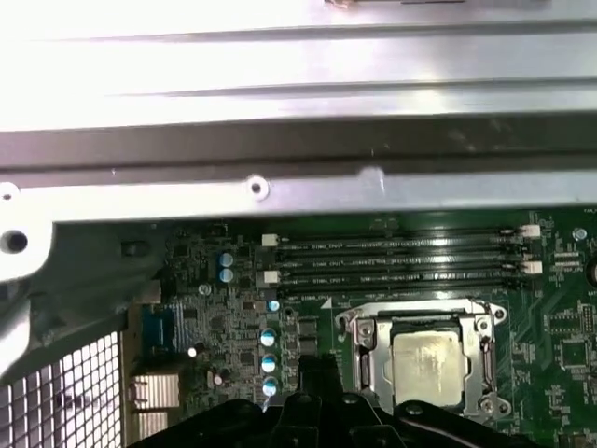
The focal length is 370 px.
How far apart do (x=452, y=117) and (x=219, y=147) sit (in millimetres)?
46

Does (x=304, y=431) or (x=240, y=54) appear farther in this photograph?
(x=240, y=54)

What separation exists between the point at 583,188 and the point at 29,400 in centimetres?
16.7

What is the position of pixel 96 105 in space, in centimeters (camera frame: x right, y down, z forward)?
(-13.5, -8.2, 24.8)

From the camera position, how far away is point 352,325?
0.713ft

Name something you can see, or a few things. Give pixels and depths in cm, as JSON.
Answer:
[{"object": "silver cpu cover", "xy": [484, 347], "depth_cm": 21.4}]

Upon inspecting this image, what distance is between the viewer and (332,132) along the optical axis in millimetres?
72

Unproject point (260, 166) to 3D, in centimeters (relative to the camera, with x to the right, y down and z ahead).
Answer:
(-0.7, -1.2, 7.3)

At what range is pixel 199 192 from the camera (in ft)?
0.240

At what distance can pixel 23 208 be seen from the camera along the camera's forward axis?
74 mm

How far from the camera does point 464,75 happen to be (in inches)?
9.97

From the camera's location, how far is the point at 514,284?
0.707 ft

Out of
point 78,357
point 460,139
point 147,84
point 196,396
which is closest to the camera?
point 460,139

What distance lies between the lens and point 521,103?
0.839 ft

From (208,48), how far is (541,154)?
23.2cm

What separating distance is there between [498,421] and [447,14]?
26.4 cm

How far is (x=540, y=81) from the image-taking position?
255 millimetres

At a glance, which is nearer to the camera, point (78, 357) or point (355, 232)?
point (78, 357)
